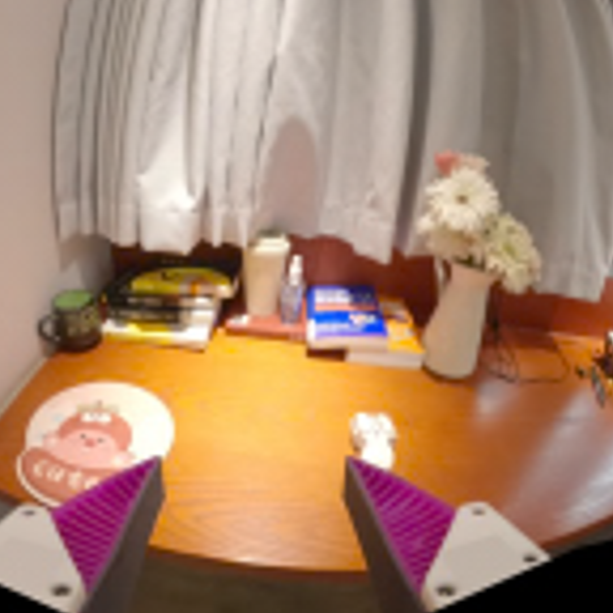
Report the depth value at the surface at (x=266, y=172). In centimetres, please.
The camera is 58.2 cm from the surface at (x=266, y=172).
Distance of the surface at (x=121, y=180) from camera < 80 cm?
yes
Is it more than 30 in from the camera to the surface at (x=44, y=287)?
no
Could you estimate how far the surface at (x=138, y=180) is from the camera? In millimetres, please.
That's 528 mm.
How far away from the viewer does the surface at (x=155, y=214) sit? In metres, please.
Roughly 0.540 m from the viewpoint.
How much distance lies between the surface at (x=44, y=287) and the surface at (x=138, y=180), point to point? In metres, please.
roughly 0.263 m
